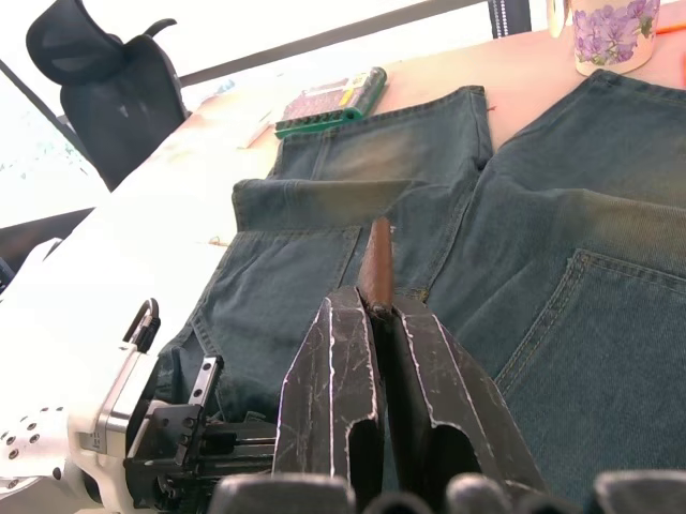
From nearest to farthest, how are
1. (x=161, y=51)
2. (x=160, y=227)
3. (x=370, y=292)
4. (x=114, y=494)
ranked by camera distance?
(x=370, y=292), (x=114, y=494), (x=160, y=227), (x=161, y=51)

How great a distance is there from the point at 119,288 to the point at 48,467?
0.308 metres

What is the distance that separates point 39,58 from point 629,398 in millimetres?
1273

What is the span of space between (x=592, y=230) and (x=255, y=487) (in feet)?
0.922

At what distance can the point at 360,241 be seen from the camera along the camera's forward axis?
0.381 metres

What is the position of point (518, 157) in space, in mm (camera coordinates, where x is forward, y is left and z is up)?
(343, -142, 81)

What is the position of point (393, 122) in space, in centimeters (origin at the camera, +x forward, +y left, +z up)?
(49.4, -5.9, 15.8)

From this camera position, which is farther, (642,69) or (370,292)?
(642,69)

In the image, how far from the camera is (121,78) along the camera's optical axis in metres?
0.971

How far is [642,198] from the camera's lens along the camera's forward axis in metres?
0.282

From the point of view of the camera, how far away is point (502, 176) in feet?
1.054

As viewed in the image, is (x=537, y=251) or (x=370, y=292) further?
(x=537, y=251)

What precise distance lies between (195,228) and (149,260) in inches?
2.73

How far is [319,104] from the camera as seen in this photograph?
22.69 inches

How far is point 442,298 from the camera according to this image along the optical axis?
300mm

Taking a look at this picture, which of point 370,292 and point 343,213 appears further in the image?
point 343,213

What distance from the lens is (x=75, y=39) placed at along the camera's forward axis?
90.0 centimetres

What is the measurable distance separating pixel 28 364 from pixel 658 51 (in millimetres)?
728

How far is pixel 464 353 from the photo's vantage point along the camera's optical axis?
0.072 metres

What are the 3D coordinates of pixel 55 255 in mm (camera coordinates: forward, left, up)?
(659, 456, 3)

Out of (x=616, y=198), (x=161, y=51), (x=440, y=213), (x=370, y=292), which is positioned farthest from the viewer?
(x=161, y=51)

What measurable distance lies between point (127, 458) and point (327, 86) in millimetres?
543

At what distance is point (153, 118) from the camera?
100.3 centimetres
